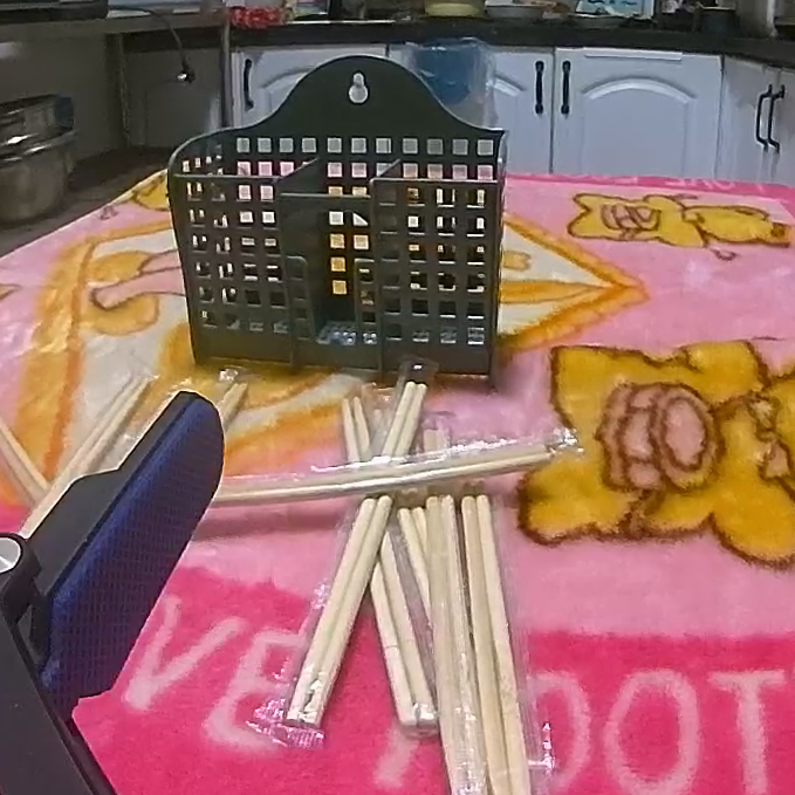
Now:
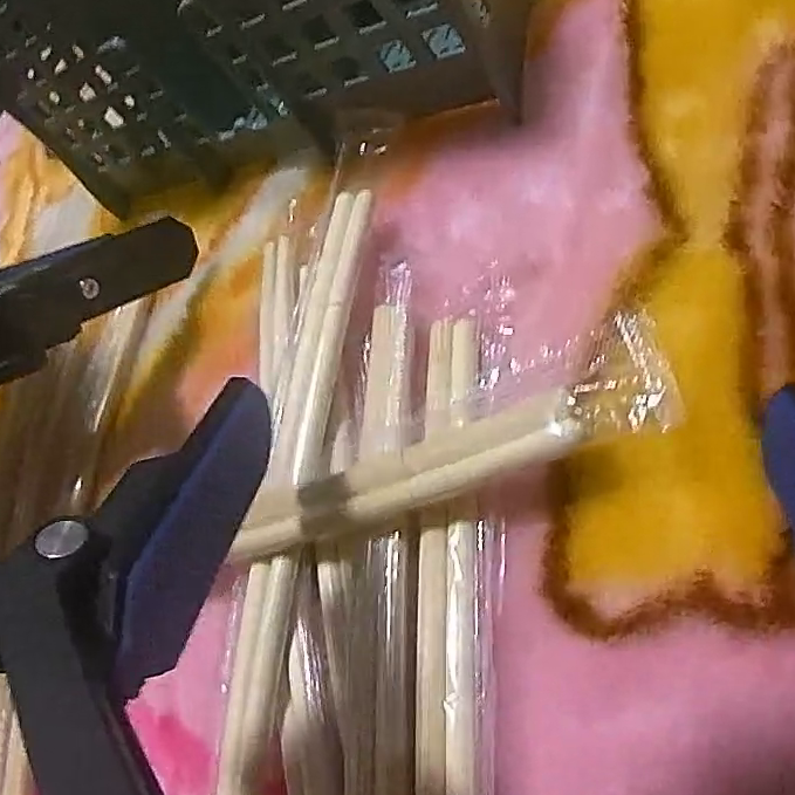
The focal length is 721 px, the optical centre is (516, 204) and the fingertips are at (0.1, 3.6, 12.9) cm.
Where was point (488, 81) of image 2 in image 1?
[487, 364]
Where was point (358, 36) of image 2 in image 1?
[437, 318]
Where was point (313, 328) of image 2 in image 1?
[397, 429]
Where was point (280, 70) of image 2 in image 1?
[386, 318]
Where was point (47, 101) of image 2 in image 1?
[224, 266]
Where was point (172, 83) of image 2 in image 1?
[313, 298]
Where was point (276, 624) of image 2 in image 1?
[378, 524]
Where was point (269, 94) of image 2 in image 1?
[370, 329]
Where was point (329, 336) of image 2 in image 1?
[407, 433]
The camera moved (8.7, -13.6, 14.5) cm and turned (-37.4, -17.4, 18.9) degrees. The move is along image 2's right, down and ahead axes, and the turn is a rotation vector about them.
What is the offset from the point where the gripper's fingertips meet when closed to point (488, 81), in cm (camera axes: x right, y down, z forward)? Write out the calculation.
Match in image 1: (487, 364)
Lens distortion: small
With the camera's turn undone = (487, 364) rotated by (37.4, 17.4, -18.9) degrees = (695, -169)
Shift in y = -169 - 81 = -250 px
Pixels from centre = -169 - 204 = -373 px
Depth = (focal length * move down - pixels from centre * move ahead) / shift = (721 * (-13.6) - (-373) * 14.5) / (-250) = (-9805.6 - (-5408.5)) / (-250) = -4397.1 / (-250) = 17.6 cm
Right of the camera = (x - centre x) * depth / focal length = (488 - 516) * 17.6 / 721 = -0.7 cm
Down from the camera = (y - centre y) * depth / focal length = (81 - 204) * 17.6 / 721 = -3.0 cm
From the fingertips = (right, down, depth) - fingertips = (-0.7, -3.0, 17.6) - (0.1, 3.6, 12.9) = (-0.8, -6.6, 4.7) cm
Between the fingers? no
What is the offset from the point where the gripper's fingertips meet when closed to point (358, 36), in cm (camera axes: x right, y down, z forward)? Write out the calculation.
Match in image 1: (437, 318)
Lens distortion: small
With the camera's turn undone = (437, 318) rotated by (37.4, 17.4, -18.9) degrees = (625, -201)
Shift in x = 625 - 358 = 267 px
Pixels from centre = 625 - 516 = 109 px
Depth = (focal length * move right - pixels from centre * move ahead) / shift = (721 * 8.7 - 109 * 14.5) / 267 = (6272.7 - 1580.5) / 267 = 4692.2 / 267 = 17.6 cm
Right of the camera: about -4.0 cm
Down from the camera: about -4.2 cm
From the fingertips = (right, down, depth) - fingertips = (-4.0, -4.2, 17.6) - (0.1, 3.6, 12.9) = (-4.1, -7.8, 4.7) cm
Between the fingers? no
